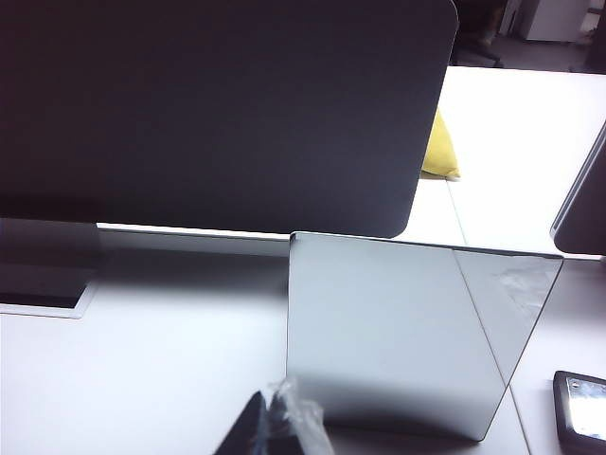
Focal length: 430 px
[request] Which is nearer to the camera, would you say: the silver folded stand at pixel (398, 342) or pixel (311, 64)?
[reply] The silver folded stand at pixel (398, 342)
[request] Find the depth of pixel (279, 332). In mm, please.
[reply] 522 mm
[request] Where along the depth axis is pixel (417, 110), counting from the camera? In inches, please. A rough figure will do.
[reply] 18 in
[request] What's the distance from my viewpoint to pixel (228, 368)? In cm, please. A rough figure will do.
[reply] 48 cm
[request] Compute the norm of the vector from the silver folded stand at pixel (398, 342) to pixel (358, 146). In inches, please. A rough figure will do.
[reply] 9 in
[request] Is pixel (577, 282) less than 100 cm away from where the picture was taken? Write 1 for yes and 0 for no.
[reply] 1
